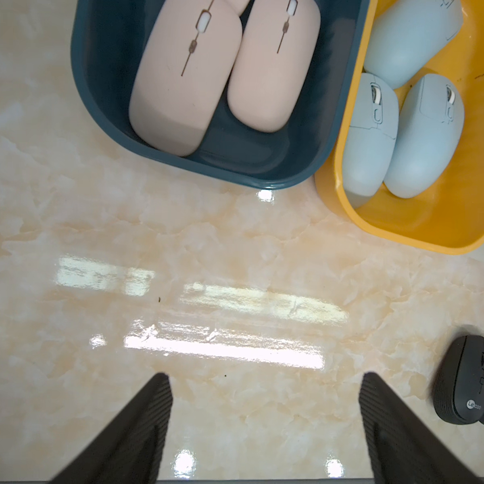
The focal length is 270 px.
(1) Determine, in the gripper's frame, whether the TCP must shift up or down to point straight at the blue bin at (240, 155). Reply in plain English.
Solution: Move the gripper up.
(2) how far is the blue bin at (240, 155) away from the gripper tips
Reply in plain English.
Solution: Roughly 18.4 cm.
